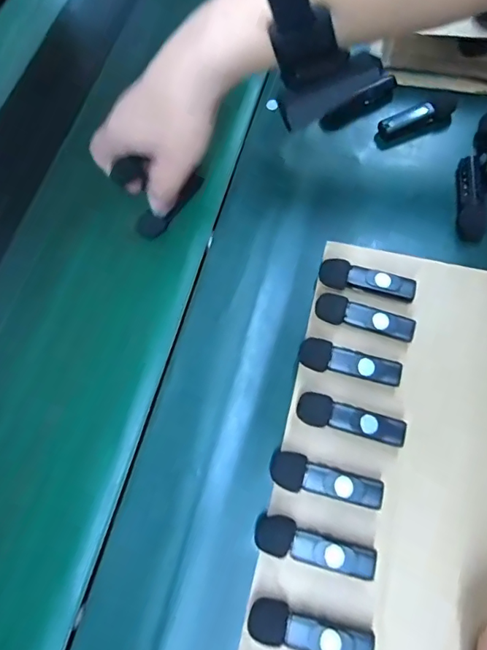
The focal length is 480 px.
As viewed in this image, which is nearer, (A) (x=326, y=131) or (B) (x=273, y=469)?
(B) (x=273, y=469)

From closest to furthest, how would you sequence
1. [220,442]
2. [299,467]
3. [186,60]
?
[186,60], [299,467], [220,442]

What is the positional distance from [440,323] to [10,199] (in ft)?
3.759

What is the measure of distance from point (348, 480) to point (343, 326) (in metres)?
0.091

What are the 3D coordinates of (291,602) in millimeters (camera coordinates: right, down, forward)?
(28, 143, 289)

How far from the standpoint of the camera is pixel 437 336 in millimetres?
311

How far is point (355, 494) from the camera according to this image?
28.8cm

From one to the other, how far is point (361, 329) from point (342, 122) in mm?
179

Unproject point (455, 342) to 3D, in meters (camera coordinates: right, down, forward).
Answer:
(0.140, 0.009, 0.309)

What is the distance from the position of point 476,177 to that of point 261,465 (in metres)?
0.253

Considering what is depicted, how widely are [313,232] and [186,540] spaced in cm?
22.9

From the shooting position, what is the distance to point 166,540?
1.109 feet

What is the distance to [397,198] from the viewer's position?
0.385 meters

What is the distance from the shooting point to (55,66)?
1.060 meters

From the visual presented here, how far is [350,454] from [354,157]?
23.2 centimetres

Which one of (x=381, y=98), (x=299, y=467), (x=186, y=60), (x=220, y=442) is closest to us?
(x=186, y=60)

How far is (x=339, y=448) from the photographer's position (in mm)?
304

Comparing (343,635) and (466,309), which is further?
(466,309)

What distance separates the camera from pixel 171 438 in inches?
12.88

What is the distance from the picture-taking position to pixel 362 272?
317 millimetres

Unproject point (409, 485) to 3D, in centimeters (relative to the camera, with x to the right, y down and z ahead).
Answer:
(9.9, 8.9, 29.5)

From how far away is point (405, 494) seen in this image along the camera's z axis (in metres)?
0.294

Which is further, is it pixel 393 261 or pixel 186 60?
pixel 393 261
